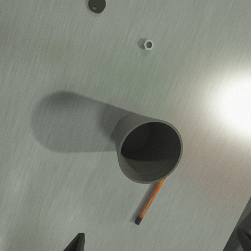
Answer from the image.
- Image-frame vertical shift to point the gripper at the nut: Up
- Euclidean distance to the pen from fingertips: 9.9 in
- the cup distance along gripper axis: 8.1 in
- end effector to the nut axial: 8.9 in
